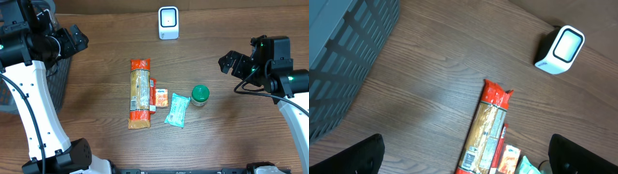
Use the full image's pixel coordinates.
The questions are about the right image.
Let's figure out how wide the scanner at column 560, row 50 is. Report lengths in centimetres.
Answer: ~11.4 cm.
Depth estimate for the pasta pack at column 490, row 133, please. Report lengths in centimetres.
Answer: ~41.6 cm.
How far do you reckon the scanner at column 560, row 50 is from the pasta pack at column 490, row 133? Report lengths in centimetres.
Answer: ~31.1 cm.
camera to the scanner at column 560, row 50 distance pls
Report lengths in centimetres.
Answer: ~44.8 cm.
